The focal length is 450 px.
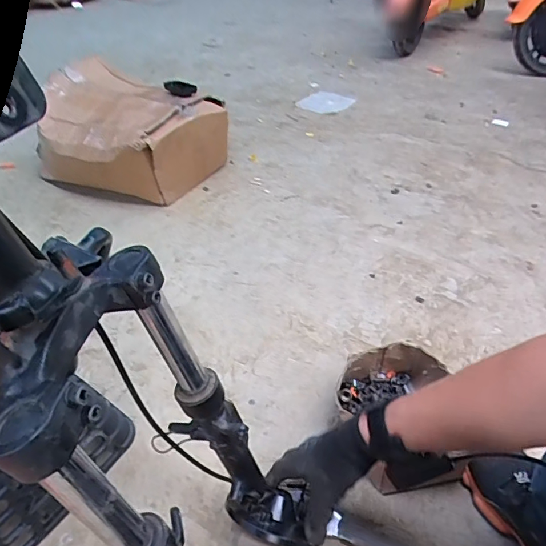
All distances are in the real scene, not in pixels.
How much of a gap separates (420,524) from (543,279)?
65.7 cm

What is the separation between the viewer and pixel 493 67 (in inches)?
96.60

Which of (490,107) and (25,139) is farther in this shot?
(490,107)

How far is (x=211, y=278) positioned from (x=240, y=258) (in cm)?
9.9

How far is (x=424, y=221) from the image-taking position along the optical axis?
1.19 m

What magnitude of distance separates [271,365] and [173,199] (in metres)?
0.62

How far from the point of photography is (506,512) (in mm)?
577

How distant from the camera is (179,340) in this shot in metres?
0.39

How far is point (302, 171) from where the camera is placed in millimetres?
1409

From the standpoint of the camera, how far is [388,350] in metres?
0.73

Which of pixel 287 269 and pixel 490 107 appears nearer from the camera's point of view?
pixel 287 269

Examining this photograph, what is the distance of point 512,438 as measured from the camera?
36.9 cm

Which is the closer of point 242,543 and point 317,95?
point 242,543

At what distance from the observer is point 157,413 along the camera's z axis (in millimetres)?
752

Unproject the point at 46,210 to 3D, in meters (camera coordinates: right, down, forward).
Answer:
(-0.616, -0.170, 1.211)

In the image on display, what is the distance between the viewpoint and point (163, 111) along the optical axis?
3.899 ft

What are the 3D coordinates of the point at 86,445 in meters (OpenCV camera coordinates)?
(-0.268, 0.249, 0.641)

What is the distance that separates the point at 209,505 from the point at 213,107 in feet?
3.37

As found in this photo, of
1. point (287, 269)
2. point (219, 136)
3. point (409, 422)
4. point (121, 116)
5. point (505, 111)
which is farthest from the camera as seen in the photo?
point (505, 111)

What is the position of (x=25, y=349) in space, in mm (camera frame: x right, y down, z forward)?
(-147, 45, 264)

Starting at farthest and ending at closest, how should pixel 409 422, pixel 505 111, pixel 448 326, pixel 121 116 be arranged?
pixel 505 111
pixel 121 116
pixel 448 326
pixel 409 422

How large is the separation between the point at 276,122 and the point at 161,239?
0.84 metres

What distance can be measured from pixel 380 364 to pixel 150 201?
30.57 inches
